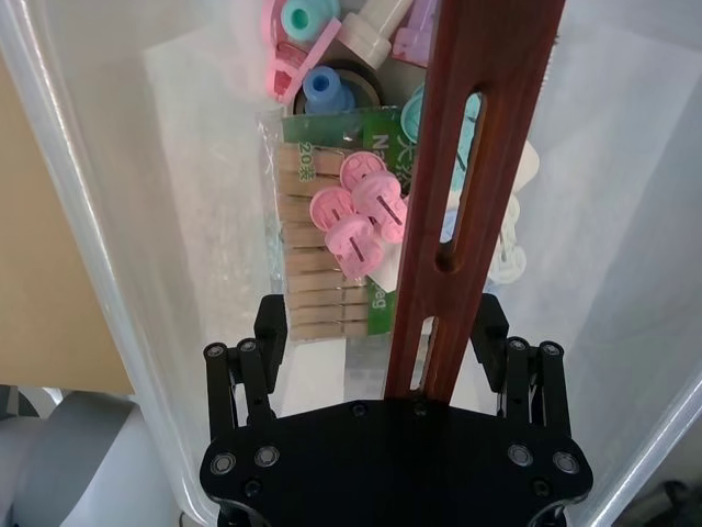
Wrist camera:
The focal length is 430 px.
Planning a pinch grasp on the blue cap at (x=327, y=96): how wide is it? No need to be exact.
0.02 m
If you measured from the camera, would the dark reddish-brown handle at (x=494, y=44) or the blue cap at (x=327, y=96) be closer?
the dark reddish-brown handle
